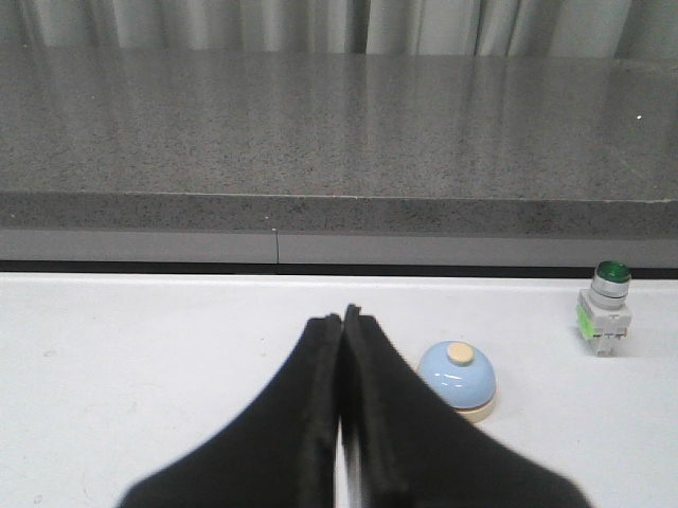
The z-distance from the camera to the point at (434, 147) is 60.5 centimeters.
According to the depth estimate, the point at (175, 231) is 52.1 centimeters from the camera.
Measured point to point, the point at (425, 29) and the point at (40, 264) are 81.7 centimeters apart.
